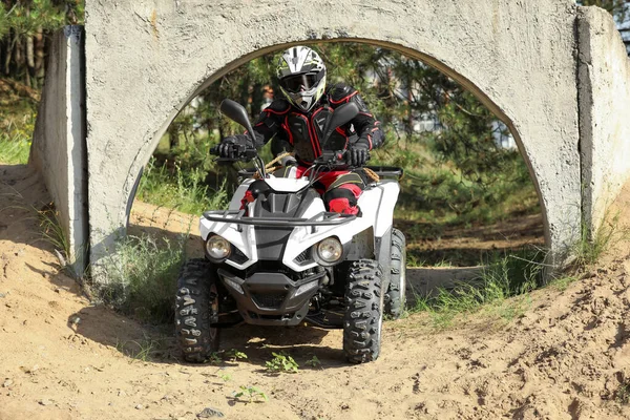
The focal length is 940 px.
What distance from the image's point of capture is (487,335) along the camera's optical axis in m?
5.55

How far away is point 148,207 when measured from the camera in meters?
8.46

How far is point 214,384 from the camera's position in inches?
200

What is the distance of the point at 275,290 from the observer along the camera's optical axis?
5039 mm

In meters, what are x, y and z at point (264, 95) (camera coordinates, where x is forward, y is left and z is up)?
(10.82, 0.59, 1.33)

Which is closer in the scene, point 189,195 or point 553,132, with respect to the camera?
point 553,132

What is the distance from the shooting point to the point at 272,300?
16.8ft

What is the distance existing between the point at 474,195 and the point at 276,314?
21.9ft

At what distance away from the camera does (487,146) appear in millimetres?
10016

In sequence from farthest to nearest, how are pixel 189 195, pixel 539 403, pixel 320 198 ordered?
pixel 189 195 > pixel 320 198 > pixel 539 403

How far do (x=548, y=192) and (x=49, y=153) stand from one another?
3.79m

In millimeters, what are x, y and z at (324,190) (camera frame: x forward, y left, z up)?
(5980, -64, 124)

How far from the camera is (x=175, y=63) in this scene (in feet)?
20.6

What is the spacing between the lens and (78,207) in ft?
21.1

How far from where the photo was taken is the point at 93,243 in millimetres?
6379

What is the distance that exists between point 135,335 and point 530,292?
2.59 metres

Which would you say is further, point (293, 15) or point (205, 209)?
point (205, 209)

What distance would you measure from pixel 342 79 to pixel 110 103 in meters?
3.29

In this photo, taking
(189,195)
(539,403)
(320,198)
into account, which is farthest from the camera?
(189,195)

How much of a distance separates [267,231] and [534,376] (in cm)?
163

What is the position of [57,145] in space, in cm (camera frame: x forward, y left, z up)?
(691, 190, 48)

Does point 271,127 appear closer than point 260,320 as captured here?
No

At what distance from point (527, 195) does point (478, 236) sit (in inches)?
39.1
